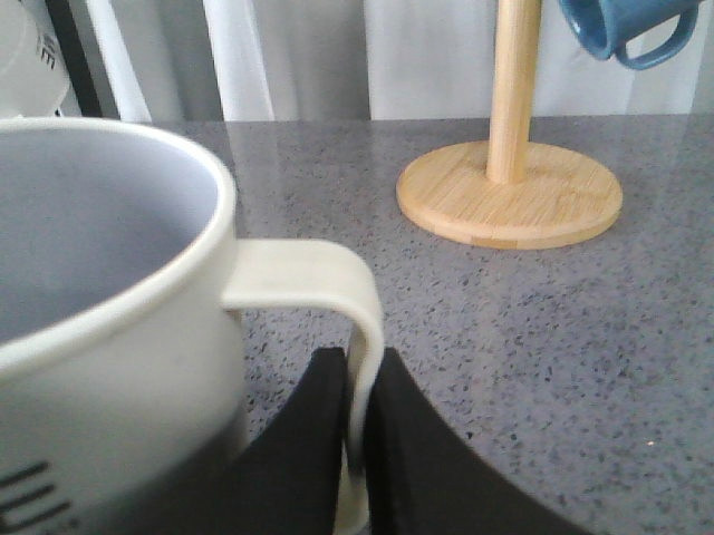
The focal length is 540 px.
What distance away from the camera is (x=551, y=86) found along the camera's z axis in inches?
17.33

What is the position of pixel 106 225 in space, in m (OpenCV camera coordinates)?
(-0.056, -0.007, 0.121)

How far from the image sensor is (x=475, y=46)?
424 millimetres

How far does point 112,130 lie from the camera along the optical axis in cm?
10.8

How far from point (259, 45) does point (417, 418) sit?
0.425 meters

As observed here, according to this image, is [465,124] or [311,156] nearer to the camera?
[311,156]

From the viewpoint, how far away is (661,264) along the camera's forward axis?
0.871ft

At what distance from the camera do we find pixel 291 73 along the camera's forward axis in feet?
1.571

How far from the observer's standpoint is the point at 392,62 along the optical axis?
45.4 cm

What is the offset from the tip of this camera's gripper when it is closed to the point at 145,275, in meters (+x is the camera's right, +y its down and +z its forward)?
(-0.051, -0.027, 0.011)

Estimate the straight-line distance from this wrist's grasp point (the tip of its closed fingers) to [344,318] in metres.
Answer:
0.128

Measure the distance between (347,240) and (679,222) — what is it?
18.0 centimetres

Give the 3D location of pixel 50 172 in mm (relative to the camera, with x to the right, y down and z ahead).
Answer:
(-64, -17, 114)

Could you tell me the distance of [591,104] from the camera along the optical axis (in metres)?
0.442

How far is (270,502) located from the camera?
0.063 metres

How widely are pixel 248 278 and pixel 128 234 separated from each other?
0.158 feet

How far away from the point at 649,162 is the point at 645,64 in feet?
0.293

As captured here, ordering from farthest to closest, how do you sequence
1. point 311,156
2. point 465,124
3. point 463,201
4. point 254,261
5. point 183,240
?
point 465,124
point 311,156
point 463,201
point 183,240
point 254,261

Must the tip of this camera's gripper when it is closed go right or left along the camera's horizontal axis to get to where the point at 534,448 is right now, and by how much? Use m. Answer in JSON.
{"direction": "right", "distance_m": 0.057}

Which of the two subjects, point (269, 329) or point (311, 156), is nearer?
point (269, 329)

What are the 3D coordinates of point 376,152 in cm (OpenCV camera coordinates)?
(1.2, -7.8, 41.0)

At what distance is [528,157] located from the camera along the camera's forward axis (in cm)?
35.3

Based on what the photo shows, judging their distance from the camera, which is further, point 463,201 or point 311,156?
point 311,156

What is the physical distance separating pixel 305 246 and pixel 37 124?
6.2cm

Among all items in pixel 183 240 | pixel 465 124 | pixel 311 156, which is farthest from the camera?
pixel 465 124

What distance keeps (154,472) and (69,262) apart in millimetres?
64

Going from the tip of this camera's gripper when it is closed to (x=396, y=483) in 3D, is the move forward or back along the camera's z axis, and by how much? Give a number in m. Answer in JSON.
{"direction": "back", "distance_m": 0.043}
